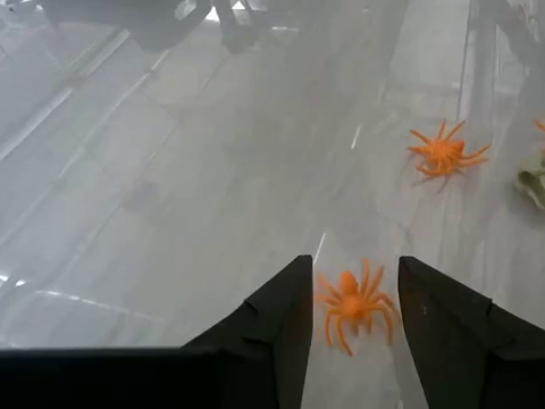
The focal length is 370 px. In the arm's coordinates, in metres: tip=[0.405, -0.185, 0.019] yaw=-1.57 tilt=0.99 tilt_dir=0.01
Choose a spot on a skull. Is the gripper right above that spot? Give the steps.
Skull: at (544, 186)
Where the gripper would land: (355, 294)
Offset right in the picture ≈ 0.069 m
Offset up in the picture ≈ 0.033 m
Picture right, in the arm's axes = (cos(yaw), sin(yaw)) = (cos(-1.57), sin(-1.57)) = (0.001, -1.000)
Picture up, in the arm's axes = (-sin(yaw), cos(yaw)) = (1.000, 0.001)
Move = offset right · picture right + offset up · picture up = 0.069 · (0.001, -1.000) + 0.033 · (1.000, 0.001) = (0.033, -0.069) m
New position = tip + move = (0.405, -0.185) + (0.033, -0.069) = (0.438, -0.254) m
Distance to move = √(0.033² + (-0.069)²) = 0.076 m
Lined up (within 0.02 m)? 0.076 ≥ 0.02, so no
